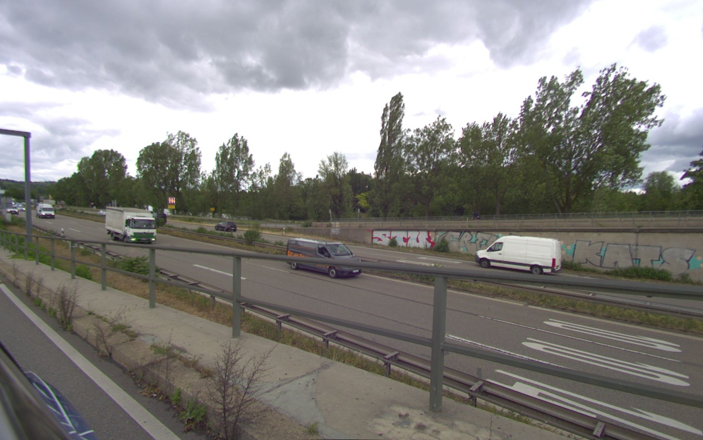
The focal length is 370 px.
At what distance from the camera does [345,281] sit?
20866 mm

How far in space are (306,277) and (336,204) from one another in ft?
142

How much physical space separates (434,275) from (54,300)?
17560 mm

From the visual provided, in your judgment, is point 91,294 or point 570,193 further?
point 570,193

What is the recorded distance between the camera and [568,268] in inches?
963

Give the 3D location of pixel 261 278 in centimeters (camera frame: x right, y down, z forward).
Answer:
(-477, 328, 2052)

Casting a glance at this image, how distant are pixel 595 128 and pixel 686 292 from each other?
30460mm

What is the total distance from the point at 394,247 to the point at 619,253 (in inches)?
775

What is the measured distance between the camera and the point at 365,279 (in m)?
21.7

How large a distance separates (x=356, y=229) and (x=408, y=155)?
453 inches

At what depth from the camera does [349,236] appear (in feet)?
146

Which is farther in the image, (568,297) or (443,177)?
(443,177)

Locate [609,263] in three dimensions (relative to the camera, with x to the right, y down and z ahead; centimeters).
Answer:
(1971, 322, 2738)

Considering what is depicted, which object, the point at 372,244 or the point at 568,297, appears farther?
the point at 372,244

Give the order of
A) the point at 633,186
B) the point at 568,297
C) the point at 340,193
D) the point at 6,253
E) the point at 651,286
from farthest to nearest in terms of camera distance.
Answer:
the point at 340,193 > the point at 633,186 > the point at 651,286 > the point at 6,253 > the point at 568,297

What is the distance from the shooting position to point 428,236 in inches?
1474

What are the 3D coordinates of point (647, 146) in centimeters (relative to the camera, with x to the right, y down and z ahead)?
(2875, -665, 3484)

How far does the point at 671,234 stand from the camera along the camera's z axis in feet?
82.2

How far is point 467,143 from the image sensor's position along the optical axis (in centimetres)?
4145

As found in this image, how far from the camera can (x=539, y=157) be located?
3845 centimetres

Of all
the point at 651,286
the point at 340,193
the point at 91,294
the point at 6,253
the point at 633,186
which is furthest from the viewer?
the point at 340,193

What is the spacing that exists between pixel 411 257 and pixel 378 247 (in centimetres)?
690

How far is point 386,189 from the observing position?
51088 millimetres
